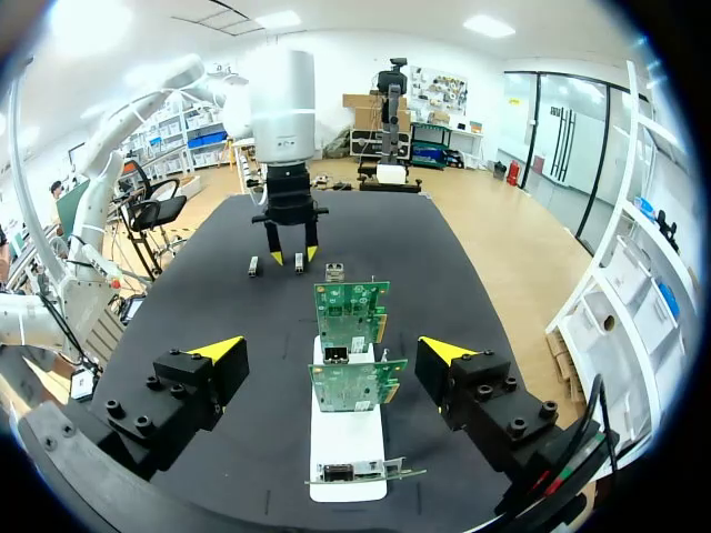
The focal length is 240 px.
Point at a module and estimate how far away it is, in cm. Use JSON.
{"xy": [351, 319], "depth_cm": 22.6}
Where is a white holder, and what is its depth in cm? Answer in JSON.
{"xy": [344, 438], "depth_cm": 20.2}
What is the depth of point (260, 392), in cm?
24.9
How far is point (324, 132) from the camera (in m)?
3.42
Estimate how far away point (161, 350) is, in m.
0.28
